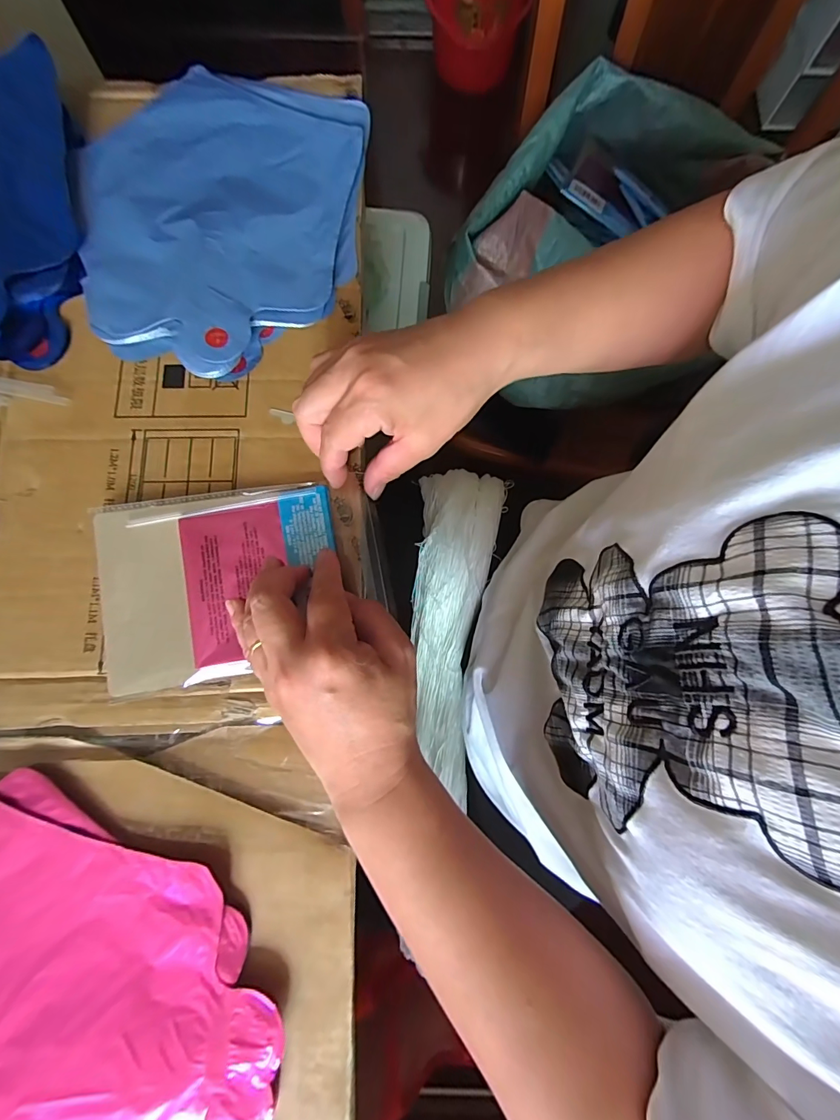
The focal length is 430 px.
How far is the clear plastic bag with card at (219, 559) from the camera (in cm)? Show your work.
Edges: (101, 603), (381, 568)
Physical size ≈ 18.2 cm
Size in the image = √((381 - 101)² + (603 - 568)²) = 282 px
Depth = focal length · physical size / size in the image = 430 · 18.2 / 282 = 27.8 cm
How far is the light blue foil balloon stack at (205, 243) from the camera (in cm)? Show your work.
Edges: (199, 67), (201, 378)
Physical size ≈ 23.4 cm
Size in the image = √((201 - 199)² + (378 - 67)²) = 311 px
Depth = focal length · physical size / size in the image = 430 · 23.4 / 311 = 32.4 cm
